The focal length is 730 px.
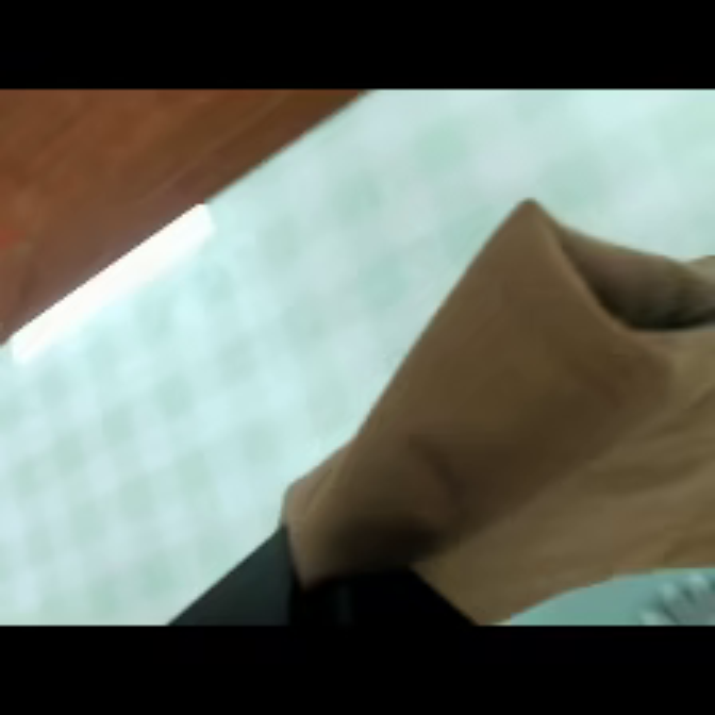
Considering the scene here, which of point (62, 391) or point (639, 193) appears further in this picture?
point (62, 391)

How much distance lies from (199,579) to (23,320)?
0.364 metres

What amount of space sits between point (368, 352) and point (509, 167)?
178mm

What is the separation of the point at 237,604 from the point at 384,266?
49.0 centimetres

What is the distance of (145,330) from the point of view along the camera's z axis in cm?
73.1

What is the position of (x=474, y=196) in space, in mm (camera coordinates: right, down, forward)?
(126, -155, 563)

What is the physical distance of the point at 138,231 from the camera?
0.734m

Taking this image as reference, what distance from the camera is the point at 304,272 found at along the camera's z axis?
2.099 feet

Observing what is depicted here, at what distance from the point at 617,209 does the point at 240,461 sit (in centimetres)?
37.1

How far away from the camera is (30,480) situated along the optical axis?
0.817 meters

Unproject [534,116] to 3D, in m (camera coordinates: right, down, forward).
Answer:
(0.166, -0.208, 0.544)

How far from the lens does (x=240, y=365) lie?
2.205ft

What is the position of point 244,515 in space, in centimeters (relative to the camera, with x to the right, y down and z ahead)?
(-6.0, 10.7, 66.4)

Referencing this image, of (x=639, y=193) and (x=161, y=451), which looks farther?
(x=161, y=451)

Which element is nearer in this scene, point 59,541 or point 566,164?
point 566,164

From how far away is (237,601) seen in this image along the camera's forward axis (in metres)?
0.140

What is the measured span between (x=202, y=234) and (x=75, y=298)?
181 millimetres

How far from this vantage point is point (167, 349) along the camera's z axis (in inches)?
28.18

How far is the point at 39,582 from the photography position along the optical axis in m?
0.802

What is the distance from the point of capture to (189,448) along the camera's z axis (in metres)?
0.699

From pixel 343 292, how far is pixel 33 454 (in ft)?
1.375
